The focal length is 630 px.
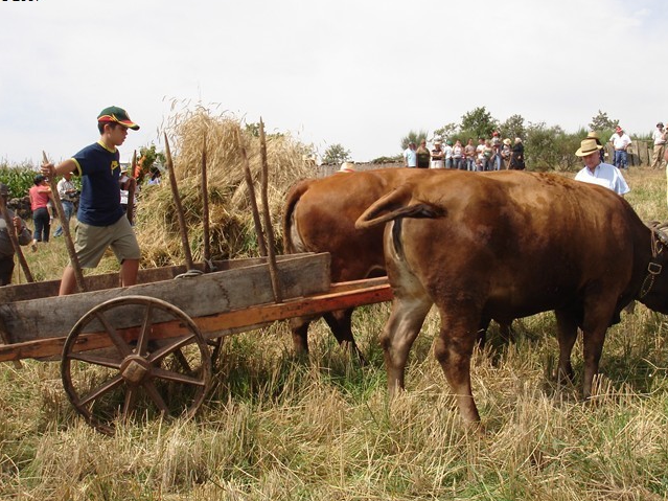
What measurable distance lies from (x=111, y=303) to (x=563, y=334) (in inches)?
131

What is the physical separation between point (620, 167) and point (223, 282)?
2062 cm

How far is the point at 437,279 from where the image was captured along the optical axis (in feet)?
12.9

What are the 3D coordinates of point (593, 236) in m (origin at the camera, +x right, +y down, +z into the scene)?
(1.80, -0.09, 4.33)

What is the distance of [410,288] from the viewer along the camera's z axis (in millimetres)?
4336

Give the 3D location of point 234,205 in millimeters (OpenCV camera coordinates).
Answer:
(-1127, -511, 7184)

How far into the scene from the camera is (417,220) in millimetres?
3978

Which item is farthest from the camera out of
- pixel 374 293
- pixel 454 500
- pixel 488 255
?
pixel 374 293

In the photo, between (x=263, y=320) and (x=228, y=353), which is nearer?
(x=263, y=320)

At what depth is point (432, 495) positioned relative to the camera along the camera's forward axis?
3.35 m

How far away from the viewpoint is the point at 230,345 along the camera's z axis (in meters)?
5.43

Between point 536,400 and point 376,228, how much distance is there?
6.39 feet

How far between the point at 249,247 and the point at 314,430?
10.6ft

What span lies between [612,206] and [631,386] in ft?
4.43

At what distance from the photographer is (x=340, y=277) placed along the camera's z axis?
5.57 m

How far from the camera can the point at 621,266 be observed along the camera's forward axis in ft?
14.7

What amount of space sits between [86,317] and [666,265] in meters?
4.43

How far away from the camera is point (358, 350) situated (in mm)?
5424

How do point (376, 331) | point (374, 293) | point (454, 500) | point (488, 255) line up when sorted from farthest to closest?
point (376, 331) > point (374, 293) > point (488, 255) > point (454, 500)

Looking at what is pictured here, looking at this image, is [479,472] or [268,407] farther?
[268,407]

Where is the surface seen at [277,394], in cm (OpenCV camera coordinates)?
(-43, 111, 488)

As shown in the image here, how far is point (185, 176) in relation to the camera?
24.8 ft

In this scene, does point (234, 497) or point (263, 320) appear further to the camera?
point (263, 320)
